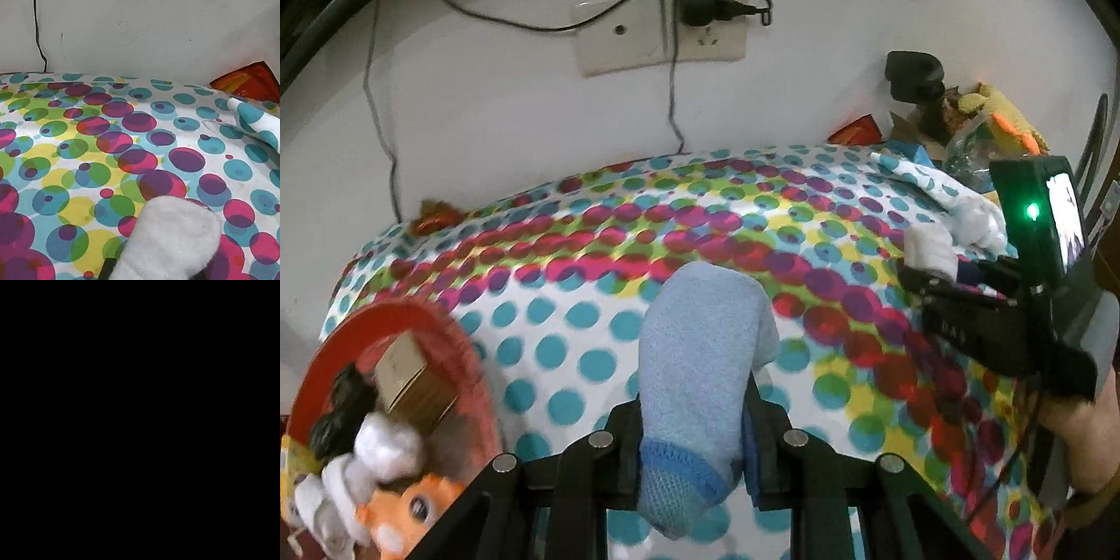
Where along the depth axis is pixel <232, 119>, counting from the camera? 0.252 m
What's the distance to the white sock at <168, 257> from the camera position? 0.083 m
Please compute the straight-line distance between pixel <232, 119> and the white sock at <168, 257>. 0.200 m
